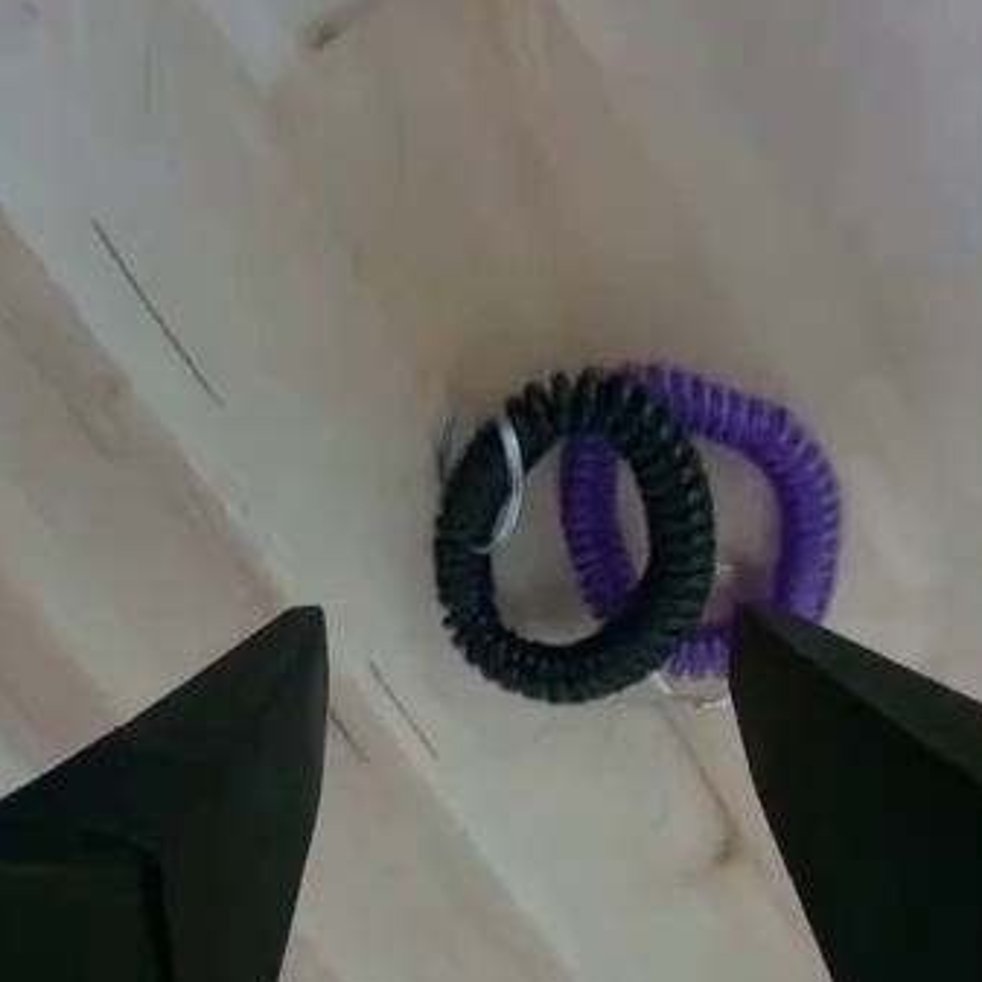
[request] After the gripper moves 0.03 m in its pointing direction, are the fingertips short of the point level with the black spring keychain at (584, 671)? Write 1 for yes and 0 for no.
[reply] 1
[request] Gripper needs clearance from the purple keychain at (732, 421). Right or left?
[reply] left
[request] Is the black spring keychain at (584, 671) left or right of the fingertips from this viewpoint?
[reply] right
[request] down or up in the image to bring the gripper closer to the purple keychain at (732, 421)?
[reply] up
